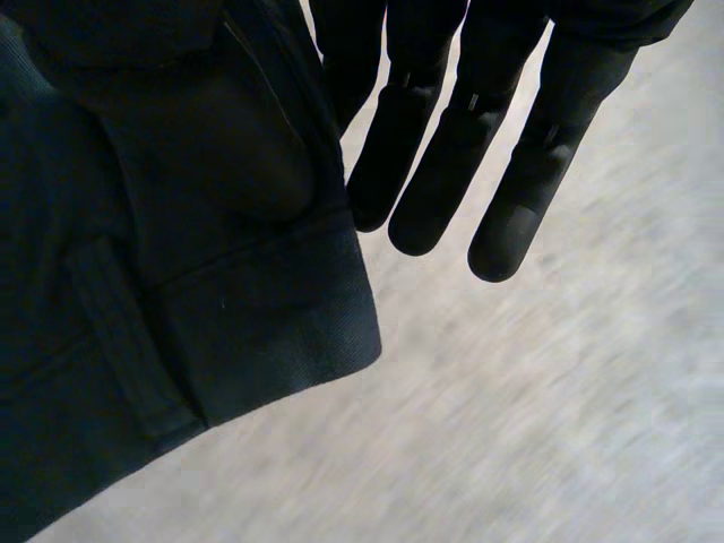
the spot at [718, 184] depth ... 78.2 cm
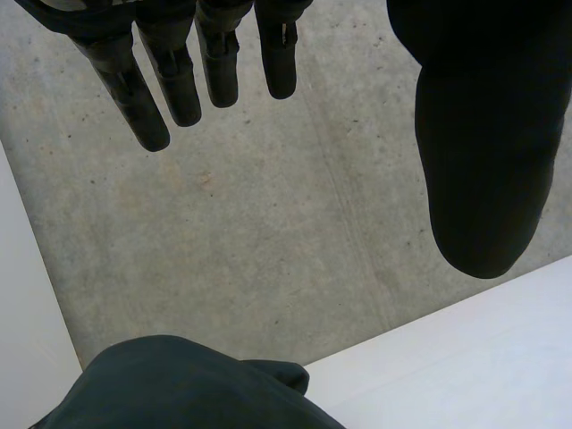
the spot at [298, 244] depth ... 69.6 cm
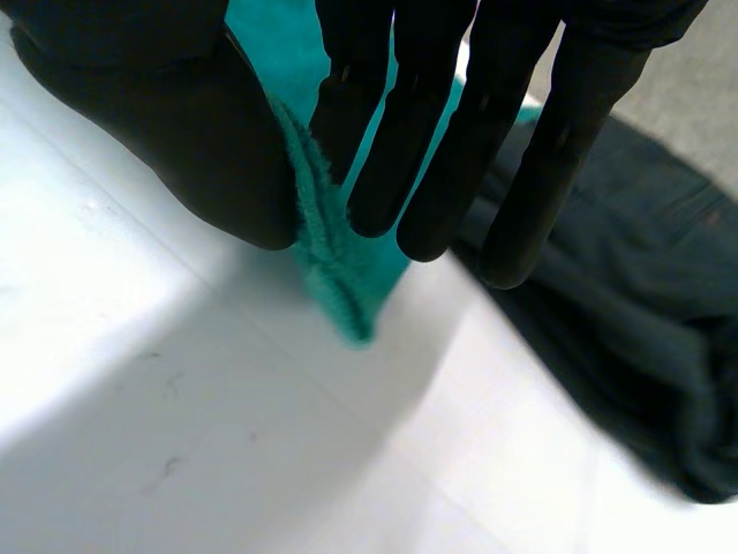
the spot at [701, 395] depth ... 17.9 cm
